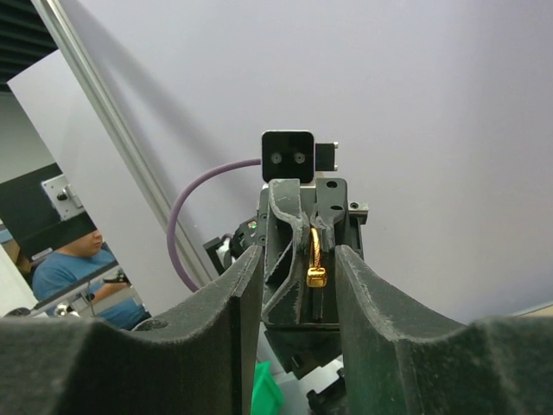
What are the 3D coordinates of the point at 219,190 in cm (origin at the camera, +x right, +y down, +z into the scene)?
(-11.3, -3.3, 75.5)

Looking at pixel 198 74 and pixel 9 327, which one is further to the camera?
pixel 198 74

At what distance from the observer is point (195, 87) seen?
706 mm

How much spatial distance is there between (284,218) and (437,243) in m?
0.56

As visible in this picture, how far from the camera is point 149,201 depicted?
0.75 meters

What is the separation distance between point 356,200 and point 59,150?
0.75 metres

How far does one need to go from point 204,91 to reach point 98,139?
13.28 inches

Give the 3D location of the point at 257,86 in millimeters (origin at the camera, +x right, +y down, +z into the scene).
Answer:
(-34, -215, 679)

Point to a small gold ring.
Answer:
(315, 259)

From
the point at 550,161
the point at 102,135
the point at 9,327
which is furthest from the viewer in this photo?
the point at 102,135

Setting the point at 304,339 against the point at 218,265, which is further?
the point at 218,265

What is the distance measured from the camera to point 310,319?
0.20 m

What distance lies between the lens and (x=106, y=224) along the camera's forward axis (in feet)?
3.17

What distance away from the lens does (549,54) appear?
1.839 feet

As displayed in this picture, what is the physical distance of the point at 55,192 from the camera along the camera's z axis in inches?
42.46

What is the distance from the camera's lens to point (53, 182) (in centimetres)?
107.6

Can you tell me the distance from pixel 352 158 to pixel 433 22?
0.25 meters

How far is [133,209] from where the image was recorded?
2.956 ft
